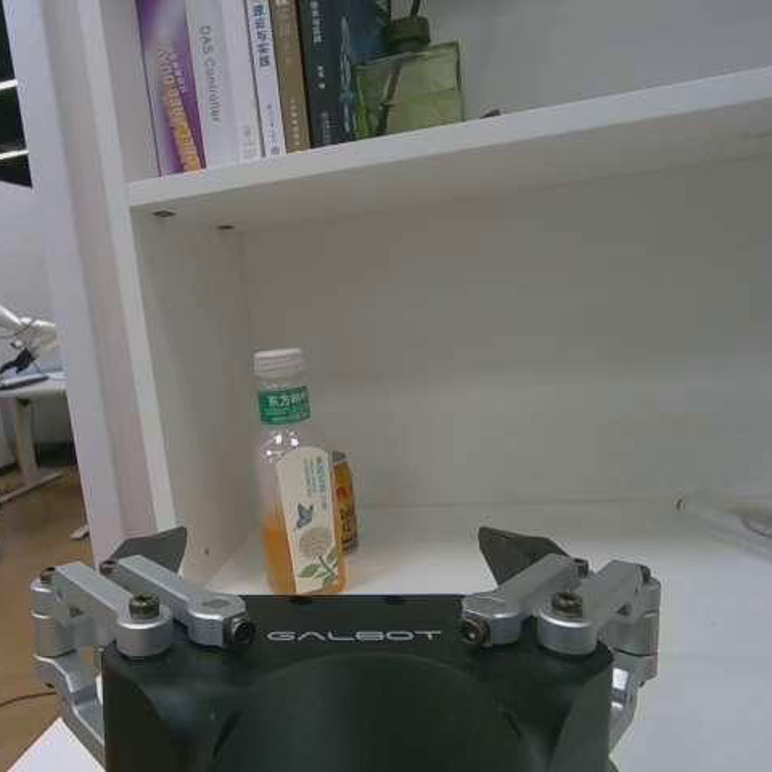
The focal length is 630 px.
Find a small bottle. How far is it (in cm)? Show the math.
Pixel: (301, 523)
Opposite edges: (258, 475), (332, 468)
Size in the image = √((332 - 258)² + (475 - 468)²) = 74 px
Real size ≈ 5.9 cm
Depth = focal length × real size / size in the image = 630 × 5.9 / 74 = 50.2 cm
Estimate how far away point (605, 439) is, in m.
0.649
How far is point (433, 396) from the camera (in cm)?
68.8
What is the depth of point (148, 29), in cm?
52.0
